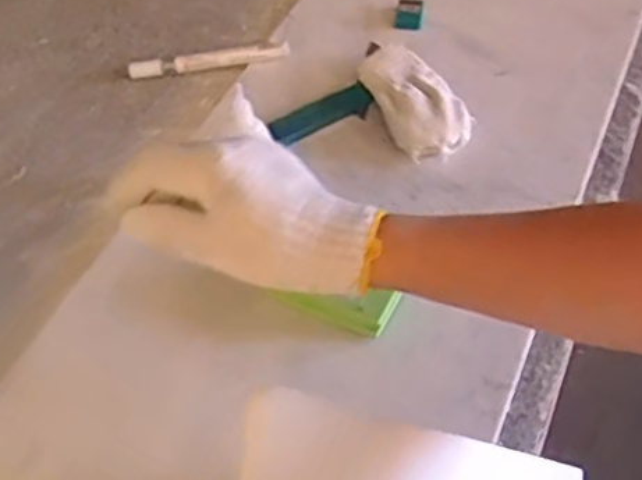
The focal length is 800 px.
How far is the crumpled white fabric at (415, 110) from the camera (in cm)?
65.1
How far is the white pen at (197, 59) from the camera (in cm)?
70.9
